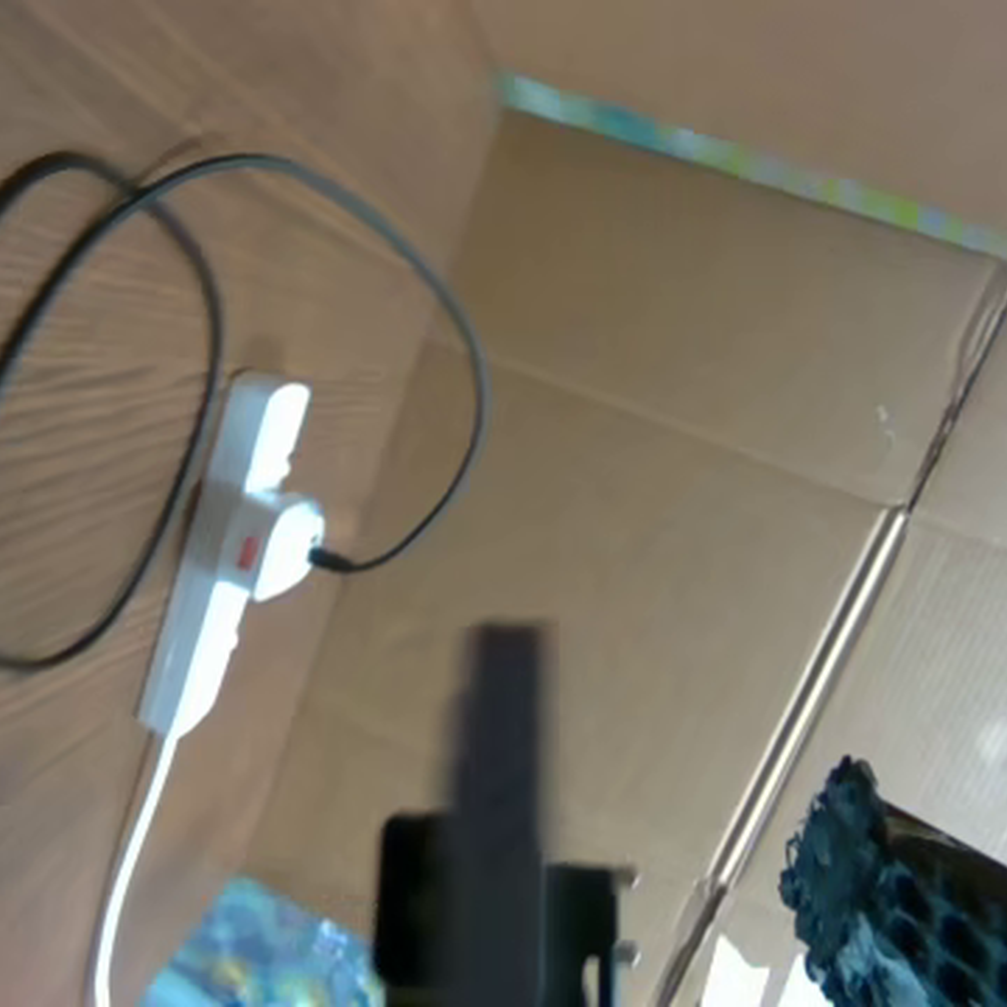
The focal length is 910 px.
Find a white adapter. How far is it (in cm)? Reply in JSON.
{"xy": [258, 527], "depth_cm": 45.0}
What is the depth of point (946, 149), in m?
0.551
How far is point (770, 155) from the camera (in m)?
0.680
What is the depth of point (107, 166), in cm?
29.1
